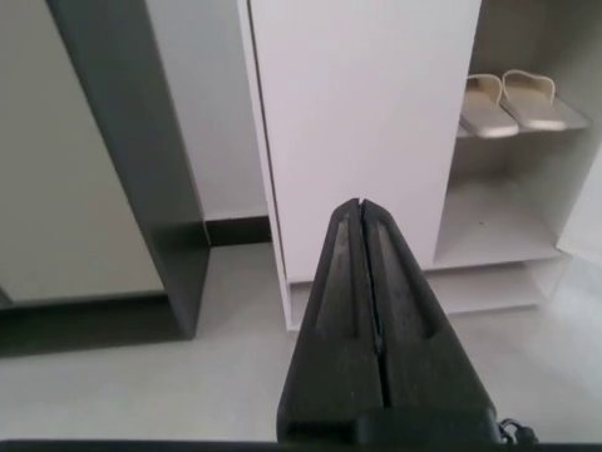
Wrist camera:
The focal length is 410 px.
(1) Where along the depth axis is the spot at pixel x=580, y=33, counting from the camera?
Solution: 0.576 m
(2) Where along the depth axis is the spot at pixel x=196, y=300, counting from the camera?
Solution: 0.776 m
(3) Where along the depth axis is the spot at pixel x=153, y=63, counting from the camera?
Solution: 0.661 m
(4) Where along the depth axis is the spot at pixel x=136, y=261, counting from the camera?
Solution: 0.607 m
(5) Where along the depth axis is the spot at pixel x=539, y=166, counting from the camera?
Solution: 0.699 m
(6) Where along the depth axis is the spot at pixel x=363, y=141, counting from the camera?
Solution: 0.504 m
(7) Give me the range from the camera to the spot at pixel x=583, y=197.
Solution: 0.579 m
